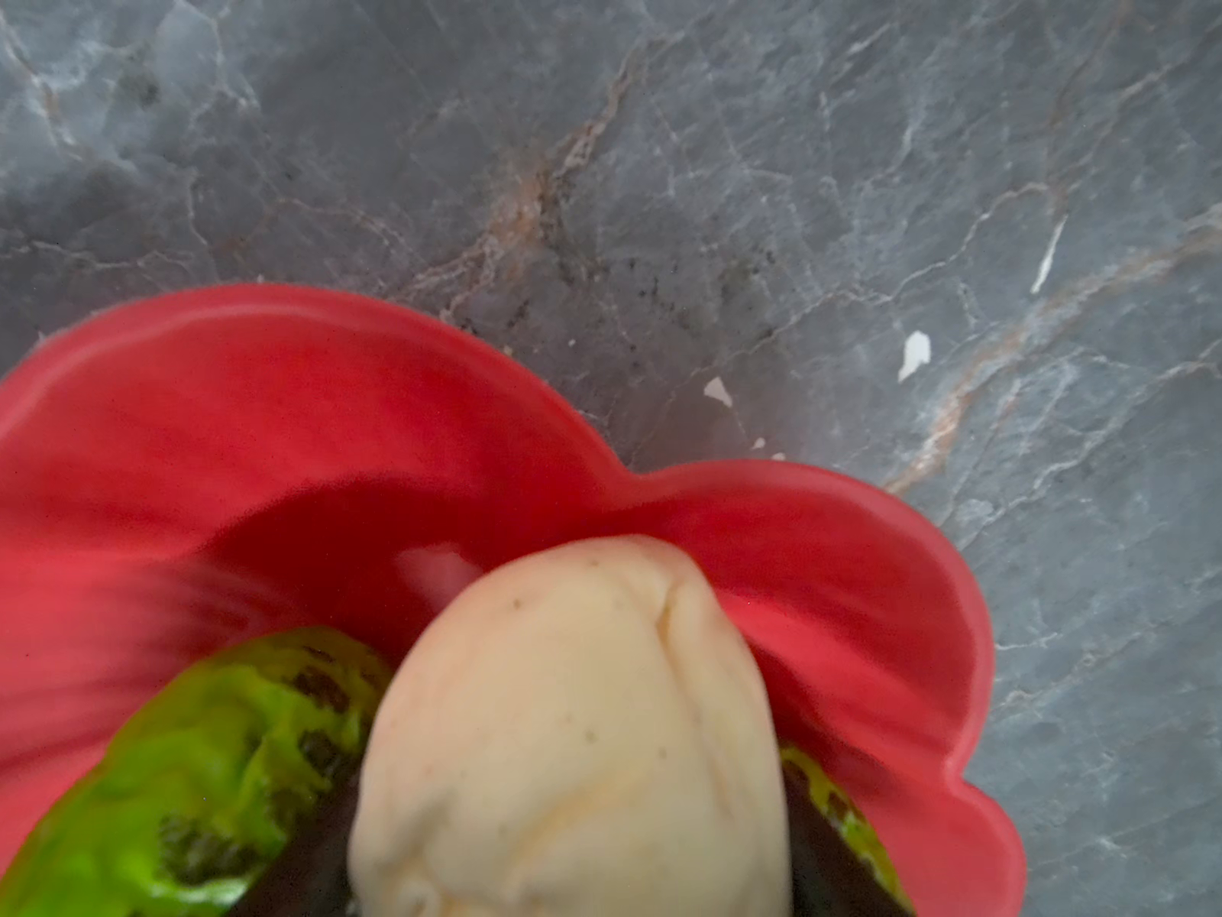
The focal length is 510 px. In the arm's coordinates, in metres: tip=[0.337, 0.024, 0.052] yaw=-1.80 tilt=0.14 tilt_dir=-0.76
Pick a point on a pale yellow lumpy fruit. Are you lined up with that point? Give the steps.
Pale yellow lumpy fruit: at (571, 781)
Where the gripper would land: (557, 602)
Offset right in the picture ≈ -0.001 m
Offset up in the picture ≈ 0.027 m (as if seen from straight overhead; perspective puts the point's pixel below the landing spot)
Picture right, in the arm's axes = (cos(yaw), sin(yaw)) = (cos(-1.80), sin(-1.80)) = (-0.227, -0.974)
Picture up, in the arm's axes = (-sin(yaw), cos(yaw)) = (0.974, -0.227)
Move = offset right × picture right + offset up × picture up = -0.001 × (-0.227, -0.974) + 0.027 × (0.974, -0.227) = (0.027, -0.005) m
Target = tip + move = (0.337, 0.024) + (0.027, -0.005) = (0.364, 0.019) m
Length of the move = √(0.027² + (-0.005)²) = 0.027 m
Lined up (within 0.02 m)? 0.027 ≥ 0.02, so no
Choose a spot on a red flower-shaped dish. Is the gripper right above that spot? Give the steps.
Red flower-shaped dish: at (200, 472)
Where the gripper would land: (557, 602)
Offset right in the picture ≈ -0.058 m
Offset up in the picture ≈ 0.050 m
Picture right, in the arm's axes = (cos(yaw), sin(yaw)) = (cos(-1.80), sin(-1.80)) = (-0.227, -0.974)
Picture up, in the arm's axes = (-sin(yaw), cos(yaw)) = (0.974, -0.227)
Move = offset right × picture right + offset up × picture up = -0.058 × (-0.227, -0.974) + 0.050 × (0.974, -0.227) = (0.062, 0.045) m
Target = tip + move = (0.337, 0.024) + (0.062, 0.045) = (0.399, 0.069) m
Length of the move = √(0.062² + 0.045²) = 0.077 m
Lined up (within 0.02 m)? 0.077 ≥ 0.02, so no
